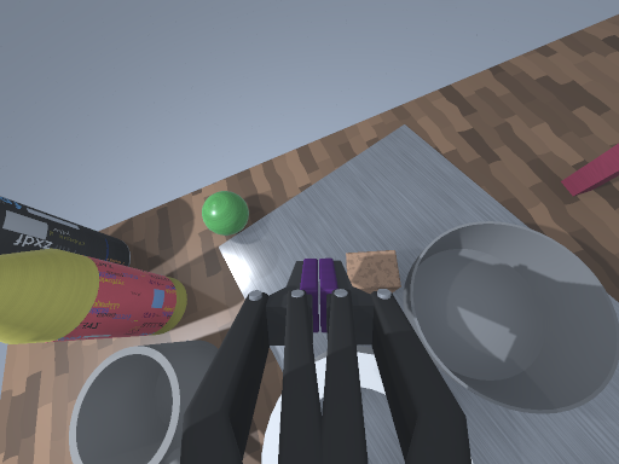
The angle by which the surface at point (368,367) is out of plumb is 90°.
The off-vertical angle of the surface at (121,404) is 0°.
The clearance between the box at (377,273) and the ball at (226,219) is 10.3 cm.
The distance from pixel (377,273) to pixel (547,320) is 13.6 cm.
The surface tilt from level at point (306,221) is 0°.
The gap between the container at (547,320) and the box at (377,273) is 0.7 cm.
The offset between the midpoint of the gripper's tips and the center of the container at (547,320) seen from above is 10.9 cm.
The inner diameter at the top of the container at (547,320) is 10.6 cm.
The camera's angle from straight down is 23°.
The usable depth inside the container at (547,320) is 4.4 cm.
